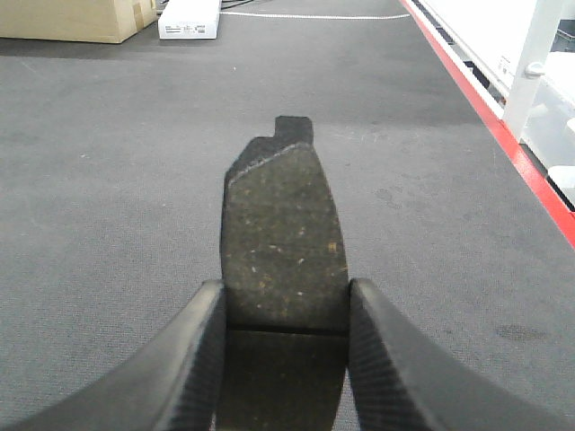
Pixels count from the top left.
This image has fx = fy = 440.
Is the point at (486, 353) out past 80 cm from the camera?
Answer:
No.
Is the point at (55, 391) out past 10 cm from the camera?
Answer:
Yes.
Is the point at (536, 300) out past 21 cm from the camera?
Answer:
Yes.
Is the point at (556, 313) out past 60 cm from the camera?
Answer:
No.
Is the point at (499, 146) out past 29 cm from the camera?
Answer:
Yes.
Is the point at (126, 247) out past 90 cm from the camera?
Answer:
No.
